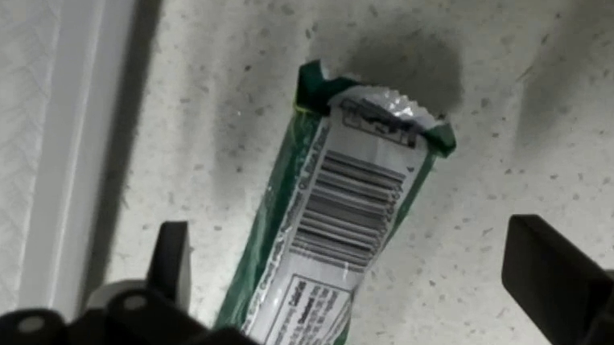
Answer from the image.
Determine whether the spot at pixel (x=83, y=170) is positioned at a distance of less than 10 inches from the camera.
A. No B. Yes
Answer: B
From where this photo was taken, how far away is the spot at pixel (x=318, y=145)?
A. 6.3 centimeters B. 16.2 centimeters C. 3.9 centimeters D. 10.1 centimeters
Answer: B
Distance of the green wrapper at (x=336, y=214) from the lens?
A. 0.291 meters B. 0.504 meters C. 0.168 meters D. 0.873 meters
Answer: C
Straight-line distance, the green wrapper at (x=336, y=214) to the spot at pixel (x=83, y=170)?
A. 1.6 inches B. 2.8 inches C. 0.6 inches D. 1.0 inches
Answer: B
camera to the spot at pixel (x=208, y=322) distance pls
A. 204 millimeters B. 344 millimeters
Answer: A
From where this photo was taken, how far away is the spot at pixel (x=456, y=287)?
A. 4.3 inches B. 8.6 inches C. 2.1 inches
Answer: B
